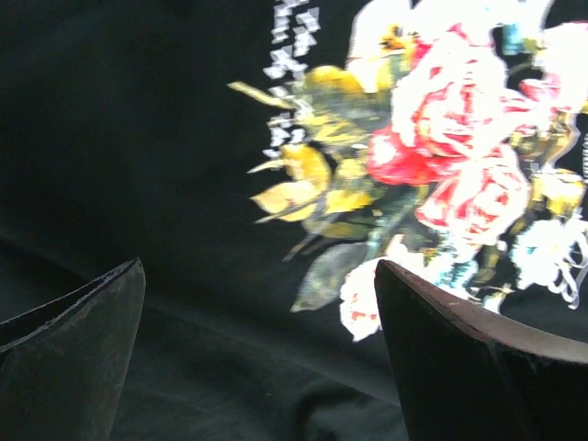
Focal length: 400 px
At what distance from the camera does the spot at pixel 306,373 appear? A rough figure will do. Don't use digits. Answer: Twenty-one centimetres
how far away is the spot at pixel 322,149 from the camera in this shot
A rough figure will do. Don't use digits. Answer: Eighteen centimetres
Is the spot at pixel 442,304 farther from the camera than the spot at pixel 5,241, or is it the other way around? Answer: The spot at pixel 5,241
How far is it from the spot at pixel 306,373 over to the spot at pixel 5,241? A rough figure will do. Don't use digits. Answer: Fifteen centimetres
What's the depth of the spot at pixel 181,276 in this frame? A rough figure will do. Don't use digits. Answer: Sixteen centimetres
